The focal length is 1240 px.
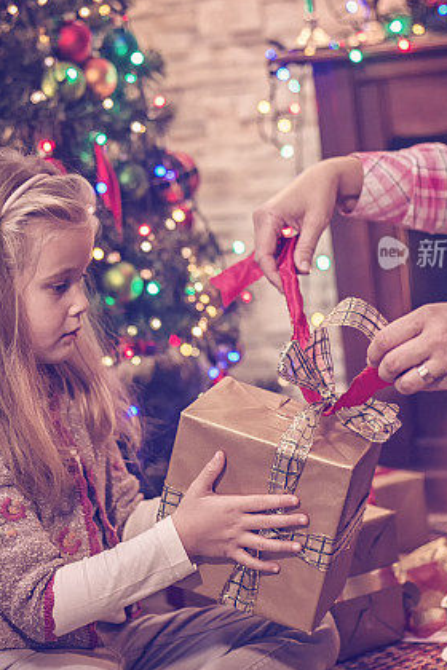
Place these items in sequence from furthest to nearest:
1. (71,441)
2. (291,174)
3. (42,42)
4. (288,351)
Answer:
1. (291,174)
2. (42,42)
3. (71,441)
4. (288,351)

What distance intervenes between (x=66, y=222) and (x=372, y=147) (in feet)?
4.86

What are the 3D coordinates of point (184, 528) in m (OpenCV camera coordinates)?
(-0.06, 0.29, 1.91)

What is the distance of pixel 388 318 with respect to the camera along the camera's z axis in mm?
3458

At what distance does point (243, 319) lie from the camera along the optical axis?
4132 millimetres

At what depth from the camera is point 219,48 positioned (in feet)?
13.4

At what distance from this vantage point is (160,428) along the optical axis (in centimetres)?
340

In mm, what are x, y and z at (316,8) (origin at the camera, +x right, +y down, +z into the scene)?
(302, -1053, 3956)

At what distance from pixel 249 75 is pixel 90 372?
6.69 ft

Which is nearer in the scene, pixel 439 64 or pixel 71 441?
pixel 71 441

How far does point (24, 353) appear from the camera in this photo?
6.87 ft

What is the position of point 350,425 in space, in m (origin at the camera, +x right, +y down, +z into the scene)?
(0.19, 0.13, 1.83)

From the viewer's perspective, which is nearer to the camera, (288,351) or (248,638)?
(288,351)

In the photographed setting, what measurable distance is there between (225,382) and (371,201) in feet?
1.62

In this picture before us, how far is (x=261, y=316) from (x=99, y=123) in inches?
48.8

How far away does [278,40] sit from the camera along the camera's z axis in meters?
3.99

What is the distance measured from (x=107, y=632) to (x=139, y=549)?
1.42 ft

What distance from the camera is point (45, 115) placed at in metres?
2.93

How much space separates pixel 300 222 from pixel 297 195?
0.05 metres

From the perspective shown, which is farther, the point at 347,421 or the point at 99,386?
the point at 99,386

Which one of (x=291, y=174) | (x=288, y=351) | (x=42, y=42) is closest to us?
(x=288, y=351)

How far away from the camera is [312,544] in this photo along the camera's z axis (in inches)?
72.9

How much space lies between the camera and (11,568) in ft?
6.38
